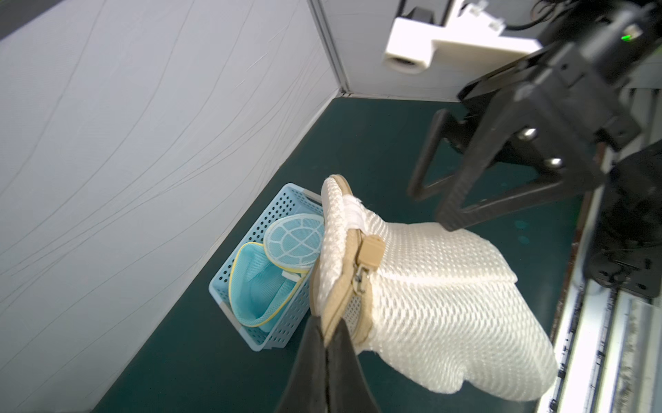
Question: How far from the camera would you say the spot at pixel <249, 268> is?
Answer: 20.3 inches.

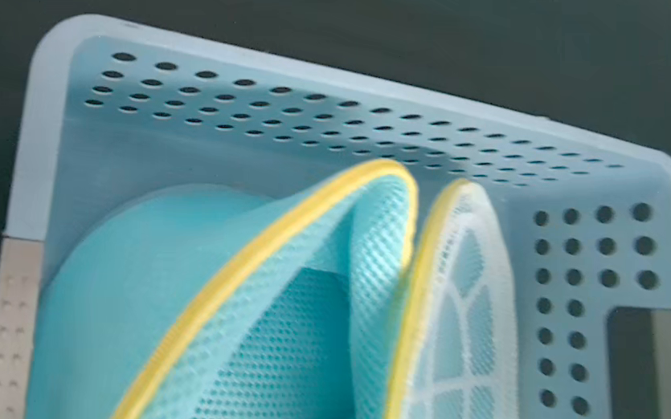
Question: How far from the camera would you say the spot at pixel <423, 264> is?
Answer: 8.5 inches.

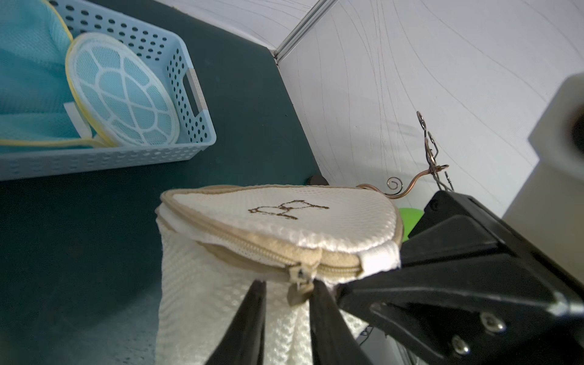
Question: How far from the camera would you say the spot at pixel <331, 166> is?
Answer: 30.1 inches.

